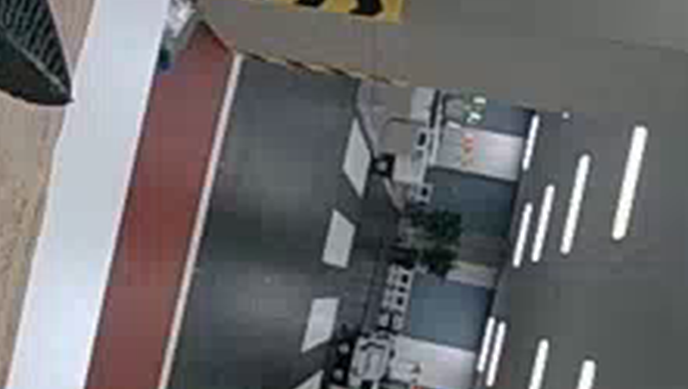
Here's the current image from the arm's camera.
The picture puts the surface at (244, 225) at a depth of 12.5 feet.
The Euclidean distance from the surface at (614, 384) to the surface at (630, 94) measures 11.8 feet.
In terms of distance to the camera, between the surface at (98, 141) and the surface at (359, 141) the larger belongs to the surface at (359, 141).
